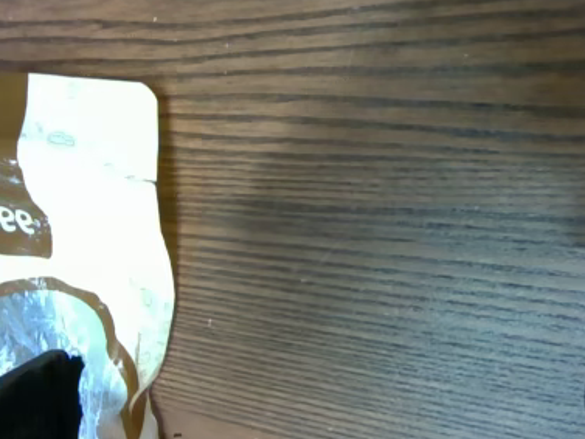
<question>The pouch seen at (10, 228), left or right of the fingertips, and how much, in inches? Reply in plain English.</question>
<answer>In the left-right direction, the pouch seen at (10, 228) is displaced from the claw by 5 in to the left.</answer>
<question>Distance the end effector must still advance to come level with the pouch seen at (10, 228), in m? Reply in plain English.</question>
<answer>The axial distance from the jaws to the pouch seen at (10, 228) is 0.08 m.</answer>
